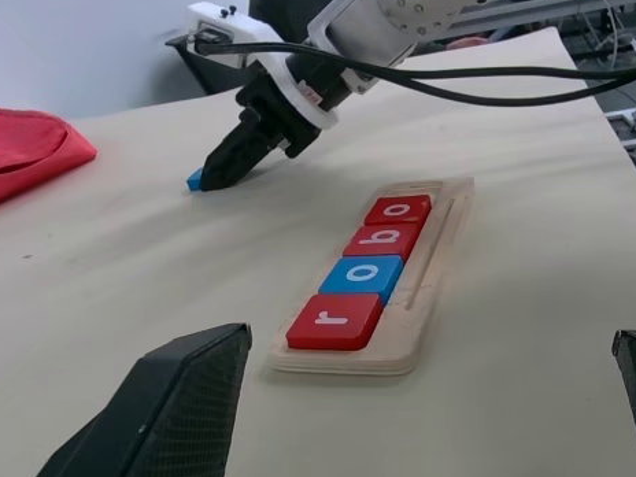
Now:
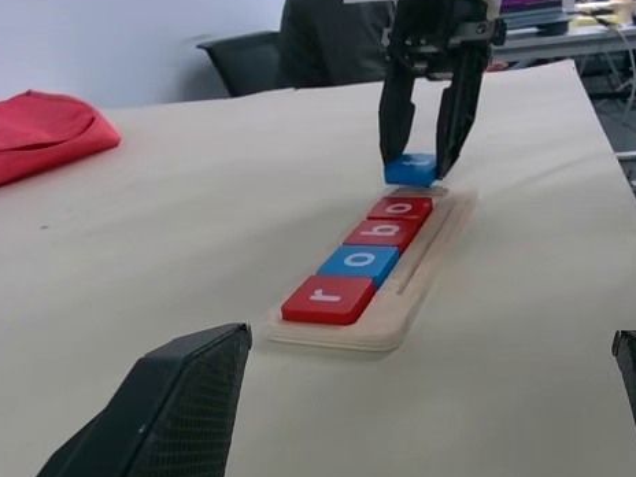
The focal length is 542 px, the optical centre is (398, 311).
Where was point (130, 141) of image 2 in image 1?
[106, 154]
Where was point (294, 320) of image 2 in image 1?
[300, 347]
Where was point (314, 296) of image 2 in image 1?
[319, 320]
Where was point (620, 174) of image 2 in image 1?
[620, 152]
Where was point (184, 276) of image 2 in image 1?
[178, 302]
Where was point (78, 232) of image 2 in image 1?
[63, 260]
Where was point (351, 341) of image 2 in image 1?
[363, 367]
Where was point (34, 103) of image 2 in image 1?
[3, 122]
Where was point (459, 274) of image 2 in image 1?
[467, 280]
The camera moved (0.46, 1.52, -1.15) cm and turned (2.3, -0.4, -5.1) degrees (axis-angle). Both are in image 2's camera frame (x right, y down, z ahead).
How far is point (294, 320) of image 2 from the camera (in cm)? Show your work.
In image 1: (300, 347)
Lens distortion: small
With the camera's turn undone = (300, 347) rotated by (-2.3, 0.4, 5.1) degrees = (300, 360)
Parallax in y = 360 - 320 = 40 px
Pixels from centre = 360 - 311 = 49 px
Depth = (focal length · move down - pixels from centre · move ahead) / parallax = (542 · 1.52 - 49 · (-1.15)) / 40 = (823.84 - (-56.35)) / 40 = 880.19 / 40 = 22.0 cm
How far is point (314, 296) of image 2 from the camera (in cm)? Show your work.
In image 1: (319, 320)
Lens distortion: small
With the camera's turn undone = (319, 320) rotated by (-2.3, 0.4, 5.1) degrees = (321, 335)
Parallax in y = 335 - 296 = 39 px
Pixels from centre = 335 - 311 = 24 px
Depth = (focal length · move down - pixels from centre · move ahead) / parallax = (542 · 1.52 - 24 · (-1.15)) / 39 = (823.84 - (-27.6)) / 39 = 851.44 / 39 = 21.8 cm
